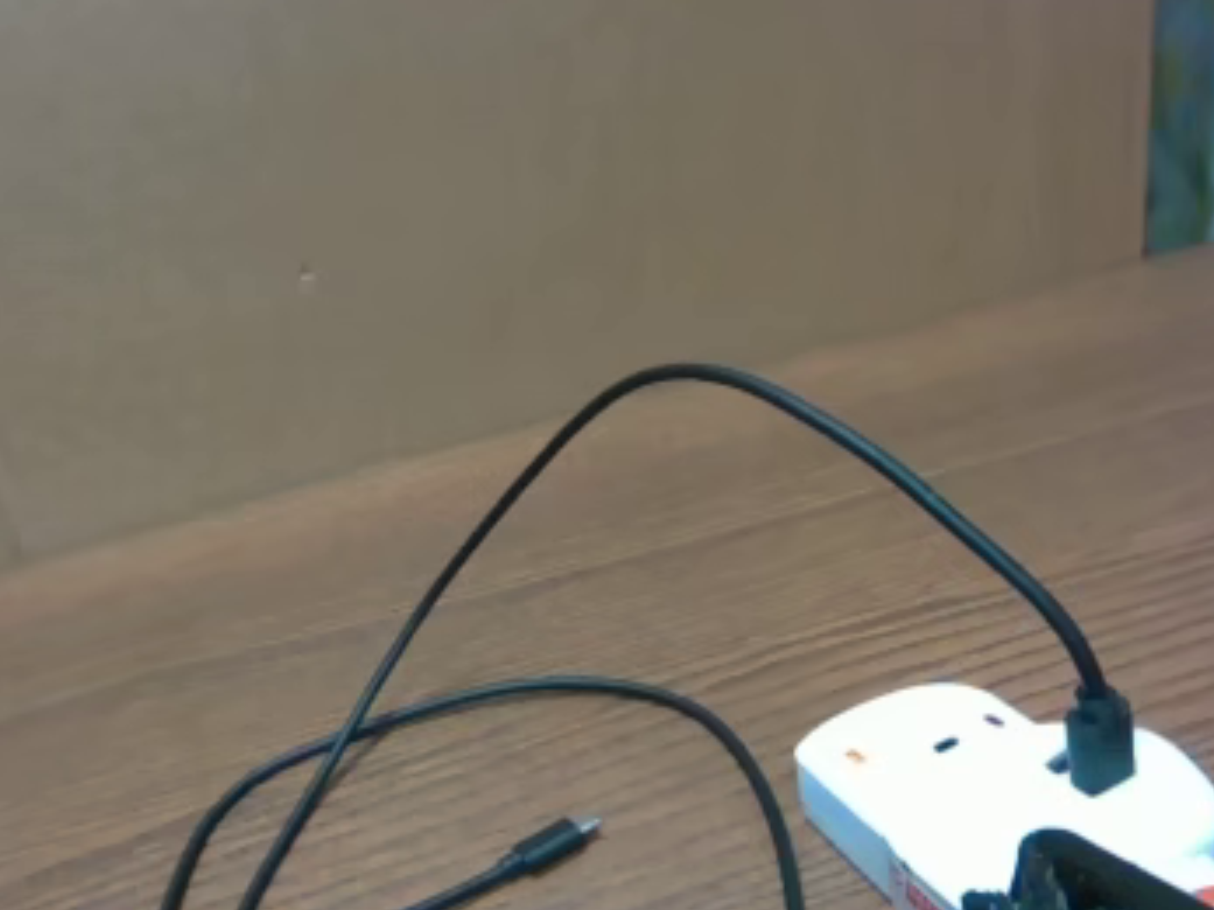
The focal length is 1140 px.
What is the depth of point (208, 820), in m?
0.39
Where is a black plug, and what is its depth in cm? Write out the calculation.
Location: (1103, 736)
Endpoints: (1098, 694), (1098, 792)
Apparent size = 792 - 694 = 98 px
Physical size: about 2.2 cm
Distance = focal length * physical size / apparent size = 1140 * 2.2 / 98 = 25.6 cm
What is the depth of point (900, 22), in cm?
58.1
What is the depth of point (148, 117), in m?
0.55
